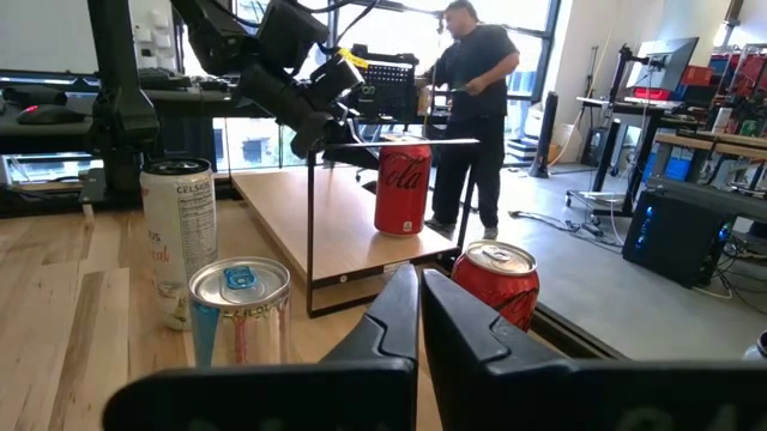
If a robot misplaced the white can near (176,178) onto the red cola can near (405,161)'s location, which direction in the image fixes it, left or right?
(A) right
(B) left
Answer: (B)
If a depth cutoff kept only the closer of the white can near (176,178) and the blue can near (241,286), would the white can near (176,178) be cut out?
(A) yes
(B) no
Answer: (A)
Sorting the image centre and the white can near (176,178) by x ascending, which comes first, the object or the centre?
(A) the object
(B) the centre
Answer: (A)
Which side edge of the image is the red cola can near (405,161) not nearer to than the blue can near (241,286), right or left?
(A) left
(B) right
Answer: (A)
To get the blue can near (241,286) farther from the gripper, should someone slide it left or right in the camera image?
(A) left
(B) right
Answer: (A)
